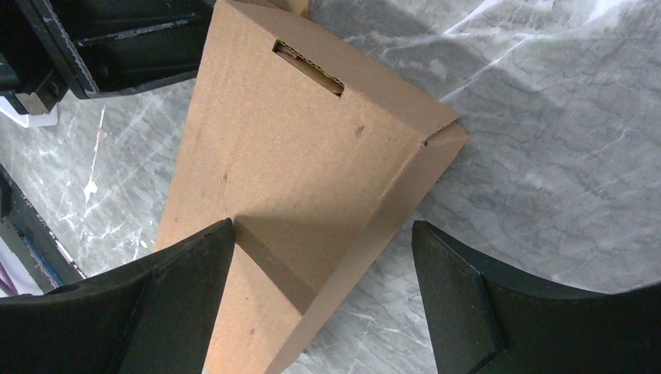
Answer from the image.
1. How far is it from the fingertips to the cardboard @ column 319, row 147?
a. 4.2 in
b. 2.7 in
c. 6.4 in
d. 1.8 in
d. 1.8 in
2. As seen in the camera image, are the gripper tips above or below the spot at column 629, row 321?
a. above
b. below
a. above
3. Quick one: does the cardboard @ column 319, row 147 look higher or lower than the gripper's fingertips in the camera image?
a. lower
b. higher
b. higher
